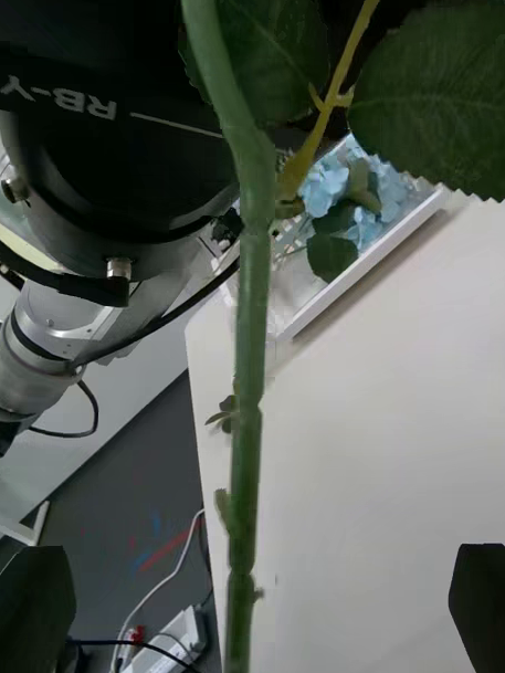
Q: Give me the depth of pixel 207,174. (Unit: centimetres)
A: around 13.3 centimetres
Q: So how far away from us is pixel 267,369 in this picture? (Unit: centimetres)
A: around 69.6 centimetres
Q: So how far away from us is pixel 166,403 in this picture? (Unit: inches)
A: around 107.3 inches
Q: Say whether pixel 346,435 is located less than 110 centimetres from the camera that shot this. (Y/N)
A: Y
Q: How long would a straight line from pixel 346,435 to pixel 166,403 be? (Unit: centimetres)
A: around 235.1 centimetres
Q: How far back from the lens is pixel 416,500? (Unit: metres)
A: around 0.380 metres
